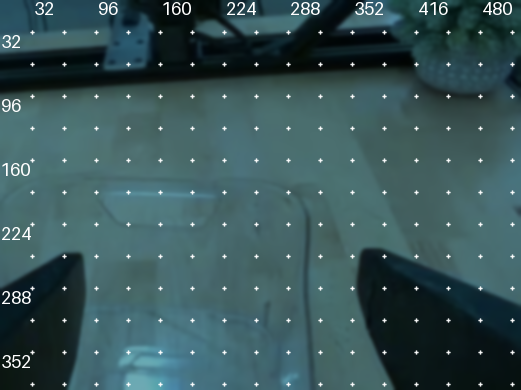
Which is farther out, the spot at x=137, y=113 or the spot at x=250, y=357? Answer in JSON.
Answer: {"result": "spot at x=137, y=113"}
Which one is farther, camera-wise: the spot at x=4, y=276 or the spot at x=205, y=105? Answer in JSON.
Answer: {"result": "spot at x=205, y=105"}
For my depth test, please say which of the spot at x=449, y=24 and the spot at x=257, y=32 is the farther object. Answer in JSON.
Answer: {"result": "spot at x=257, y=32"}
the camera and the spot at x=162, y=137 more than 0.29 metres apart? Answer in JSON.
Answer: {"result": true}
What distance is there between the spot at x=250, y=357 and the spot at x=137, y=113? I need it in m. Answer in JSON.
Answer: {"result_m": 0.303}
